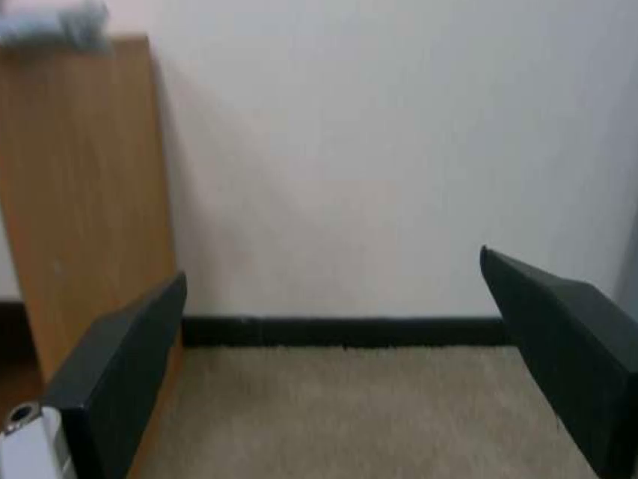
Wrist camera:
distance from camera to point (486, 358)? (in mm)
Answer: 732 mm.
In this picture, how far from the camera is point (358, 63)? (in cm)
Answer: 58.8 cm.
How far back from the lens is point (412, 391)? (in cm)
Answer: 66.9 cm.
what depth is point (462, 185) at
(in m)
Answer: 0.655 m.
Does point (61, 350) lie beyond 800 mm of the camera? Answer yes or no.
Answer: No.
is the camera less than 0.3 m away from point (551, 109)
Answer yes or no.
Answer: No.
